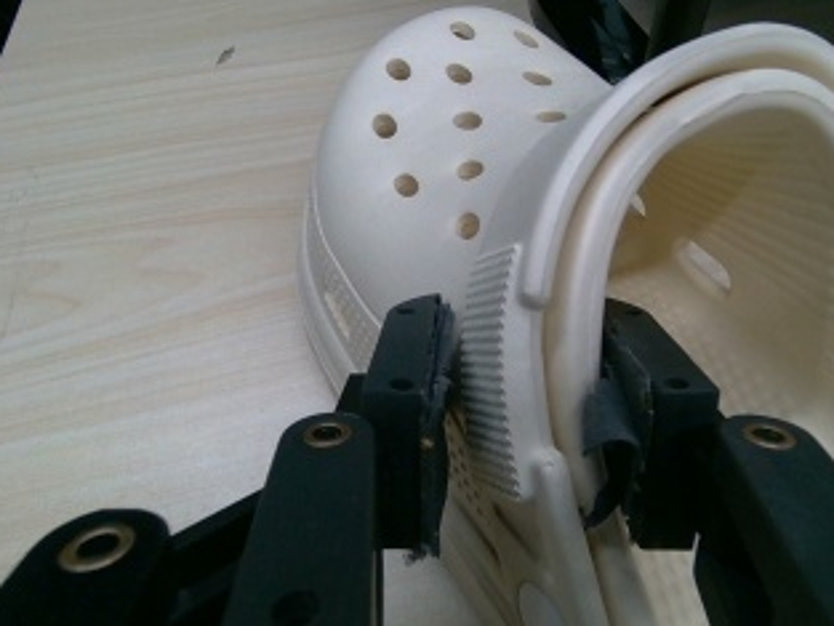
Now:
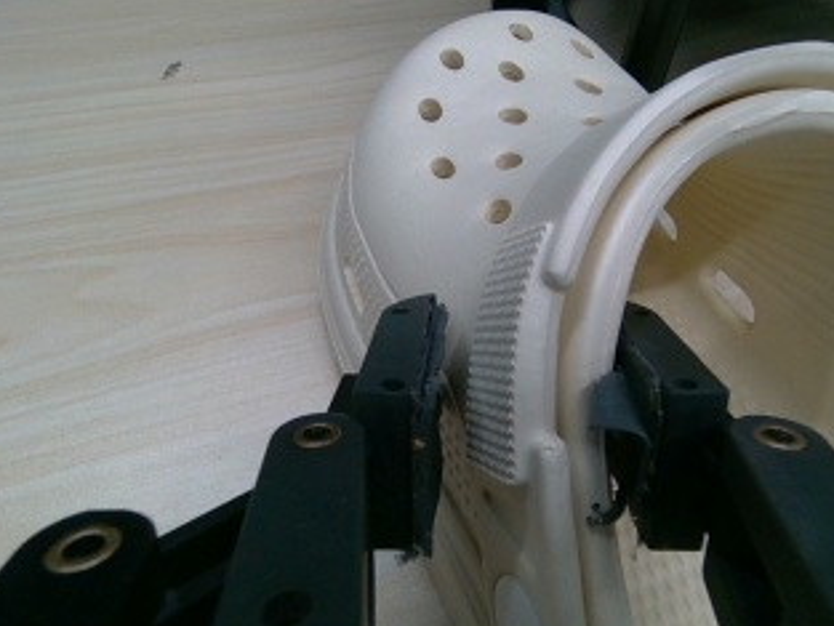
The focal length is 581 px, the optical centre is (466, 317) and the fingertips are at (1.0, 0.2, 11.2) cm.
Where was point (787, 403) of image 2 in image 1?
[772, 364]
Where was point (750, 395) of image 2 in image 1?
[737, 360]
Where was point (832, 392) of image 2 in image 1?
[814, 351]
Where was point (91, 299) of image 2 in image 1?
[153, 267]
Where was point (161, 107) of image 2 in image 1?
[215, 92]
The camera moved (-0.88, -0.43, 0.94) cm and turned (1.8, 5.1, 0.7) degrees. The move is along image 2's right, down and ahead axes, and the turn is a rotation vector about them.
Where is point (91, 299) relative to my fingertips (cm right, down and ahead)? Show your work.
In image 1: (153, 267)
Lens distortion: small, but there's too little parallax to triangulate reliably
Estimated depth ≈ 18.6 cm
Right of the camera = (x - centre x) × depth / focal length = (91 - 466) × 18.6 / 581 = -12.0 cm
Down from the camera = (y - centre y) × depth / focal length = (299 - 317) × 18.6 / 581 = -0.6 cm
Offset = (right, down, depth) - fingertips = (-12.0, -0.6, 18.6) - (1.0, 0.2, 11.2) = (-13.0, -0.8, 7.4) cm
Between the fingers? no
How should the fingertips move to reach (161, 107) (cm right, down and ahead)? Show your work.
In image 1: (215, 92)
Lens distortion: small
With the camera's turn undone = (215, 92) rotated by (-1.8, -5.1, -0.7) degrees = (152, 107)
Parallax in x = 152 - 161 = -9 px, too small to triangulate
Estimated depth ≈ 25.0 cm
Right of the camera ≈ -13.3 cm
Down from the camera ≈ -9.1 cm
Offset = (right, down, depth) - fingertips = (-13.3, -9.1, 25.0) - (1.0, 0.2, 11.2) = (-14.3, -9.3, 13.8) cm
Between the fingers? no
